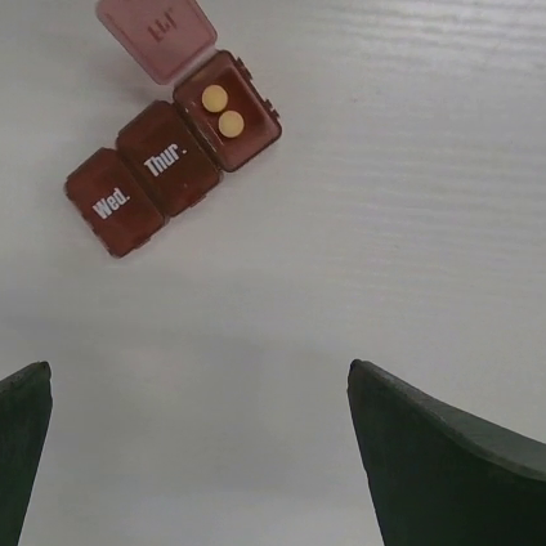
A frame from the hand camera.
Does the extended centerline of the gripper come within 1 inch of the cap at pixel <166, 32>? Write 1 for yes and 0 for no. 0
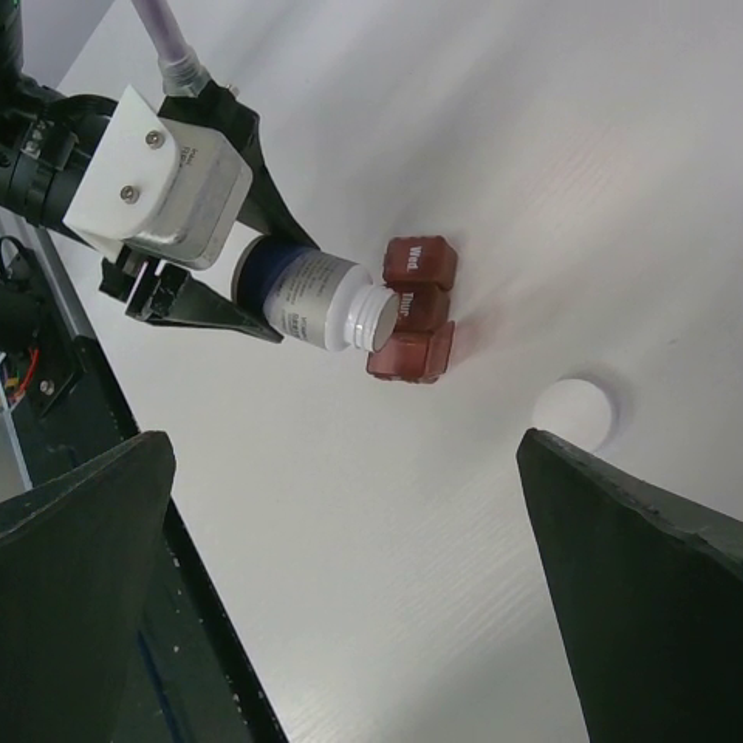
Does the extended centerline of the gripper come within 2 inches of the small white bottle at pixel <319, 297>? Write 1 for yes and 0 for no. 0
